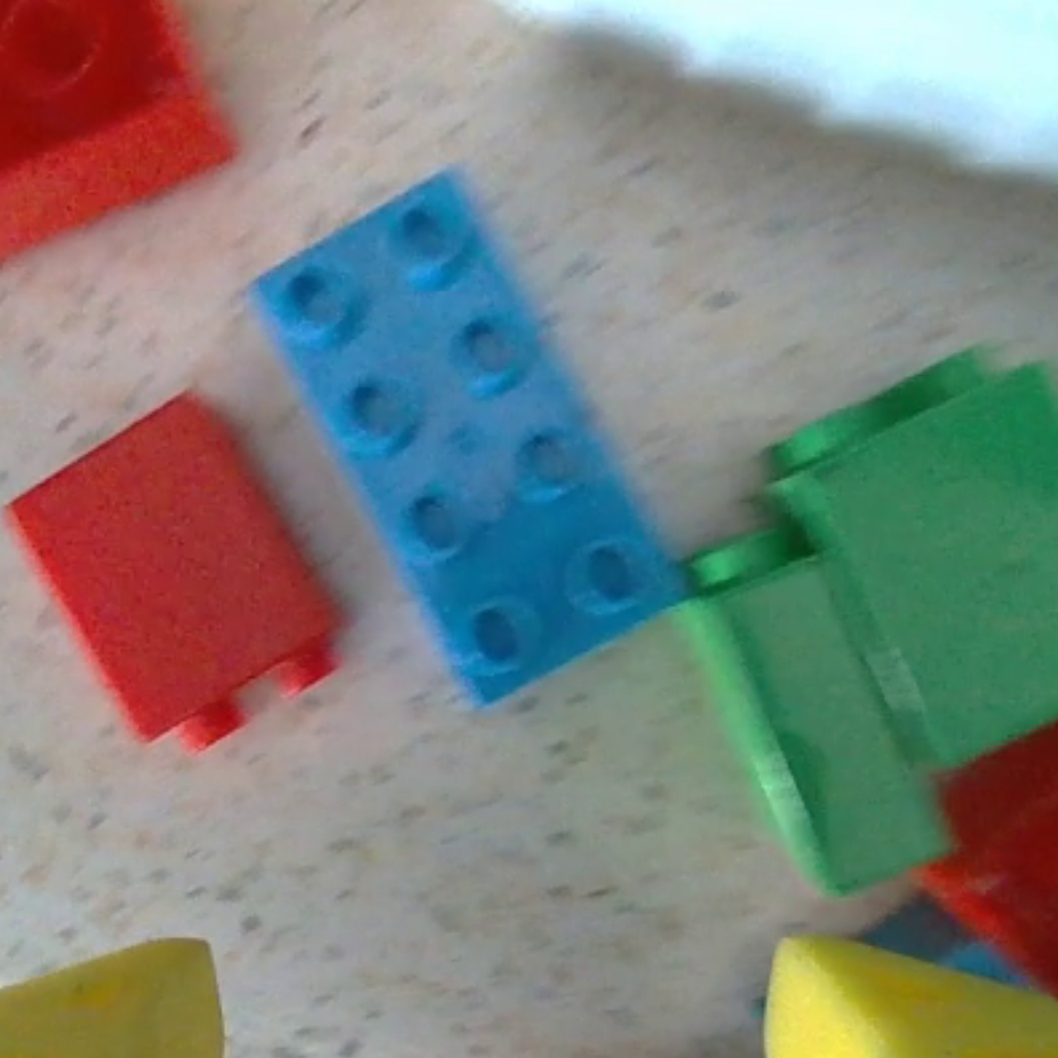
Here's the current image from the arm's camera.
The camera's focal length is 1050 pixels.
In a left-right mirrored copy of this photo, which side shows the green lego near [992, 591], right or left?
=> left
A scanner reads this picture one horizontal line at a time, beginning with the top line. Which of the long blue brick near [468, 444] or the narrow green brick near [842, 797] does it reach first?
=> the long blue brick
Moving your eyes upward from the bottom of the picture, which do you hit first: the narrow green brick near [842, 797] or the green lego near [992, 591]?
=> the narrow green brick
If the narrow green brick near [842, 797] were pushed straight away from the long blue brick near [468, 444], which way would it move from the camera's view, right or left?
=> right
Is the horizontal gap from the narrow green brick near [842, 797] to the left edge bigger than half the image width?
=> yes
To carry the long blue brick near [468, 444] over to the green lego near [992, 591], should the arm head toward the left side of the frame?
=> no
